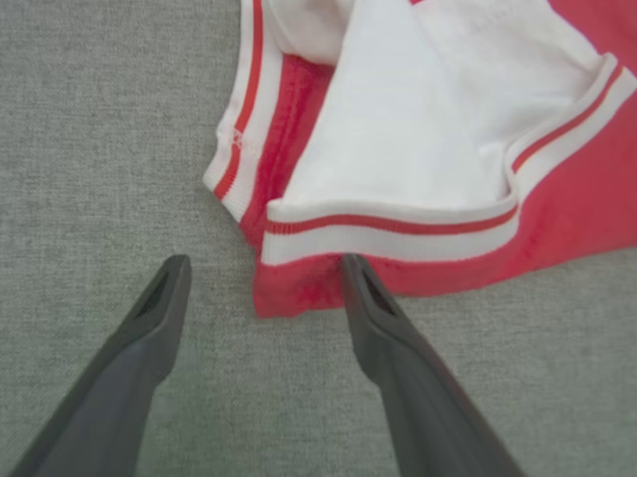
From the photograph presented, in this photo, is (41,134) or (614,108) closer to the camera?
(41,134)

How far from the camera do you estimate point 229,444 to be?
110 mm

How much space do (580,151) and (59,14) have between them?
194mm

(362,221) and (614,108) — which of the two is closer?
(362,221)

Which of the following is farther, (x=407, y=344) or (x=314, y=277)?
(x=314, y=277)

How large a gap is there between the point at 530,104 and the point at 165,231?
0.129 m

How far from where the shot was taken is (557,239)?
143 mm

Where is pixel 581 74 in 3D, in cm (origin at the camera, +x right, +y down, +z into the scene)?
(9.3, -5.9, 15.0)

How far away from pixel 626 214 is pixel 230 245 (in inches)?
5.64

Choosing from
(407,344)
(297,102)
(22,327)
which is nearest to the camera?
(407,344)

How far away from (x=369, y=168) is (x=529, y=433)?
10.3cm

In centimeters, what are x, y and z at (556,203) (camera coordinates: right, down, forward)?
(8.3, -1.2, 14.7)

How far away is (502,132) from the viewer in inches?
5.49

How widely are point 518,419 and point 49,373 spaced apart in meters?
0.148

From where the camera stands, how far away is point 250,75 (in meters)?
0.126

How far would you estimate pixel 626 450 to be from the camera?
5.60 inches

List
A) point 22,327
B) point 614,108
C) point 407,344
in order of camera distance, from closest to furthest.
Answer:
point 407,344 < point 22,327 < point 614,108

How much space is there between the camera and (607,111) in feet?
0.488

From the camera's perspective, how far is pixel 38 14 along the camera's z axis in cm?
11.7

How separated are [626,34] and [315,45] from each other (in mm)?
139

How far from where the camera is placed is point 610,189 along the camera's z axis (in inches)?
6.08

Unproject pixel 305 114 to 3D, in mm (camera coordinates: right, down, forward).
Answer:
(-4, -41, 127)

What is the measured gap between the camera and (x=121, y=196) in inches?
4.42
